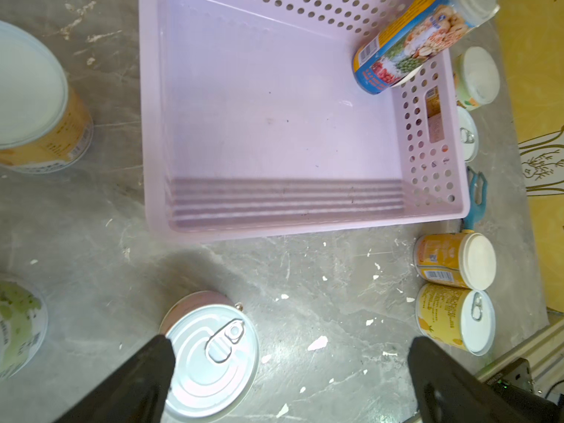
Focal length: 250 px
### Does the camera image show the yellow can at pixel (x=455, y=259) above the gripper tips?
yes

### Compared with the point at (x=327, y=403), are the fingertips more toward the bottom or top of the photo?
top

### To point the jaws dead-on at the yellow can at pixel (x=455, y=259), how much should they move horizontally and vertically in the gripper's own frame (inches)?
right 8.3 inches, down 4.1 inches

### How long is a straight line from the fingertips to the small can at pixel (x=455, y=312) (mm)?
approx. 307 millimetres

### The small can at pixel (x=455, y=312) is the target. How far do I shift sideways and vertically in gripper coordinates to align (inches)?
right 8.2 inches, down 6.3 inches

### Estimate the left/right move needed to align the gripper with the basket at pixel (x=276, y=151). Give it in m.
left 0.011 metres

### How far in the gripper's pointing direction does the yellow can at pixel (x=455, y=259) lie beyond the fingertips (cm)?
approx. 18.8 centimetres

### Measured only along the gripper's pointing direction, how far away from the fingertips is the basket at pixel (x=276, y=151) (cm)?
approx. 22.3 centimetres

